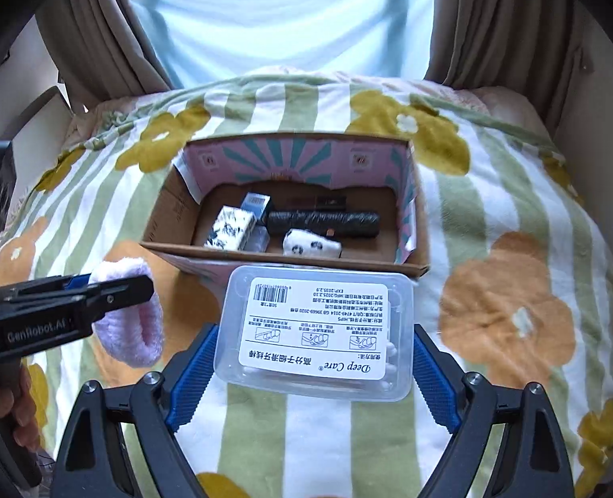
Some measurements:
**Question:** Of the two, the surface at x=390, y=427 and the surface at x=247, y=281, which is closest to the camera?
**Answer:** the surface at x=247, y=281

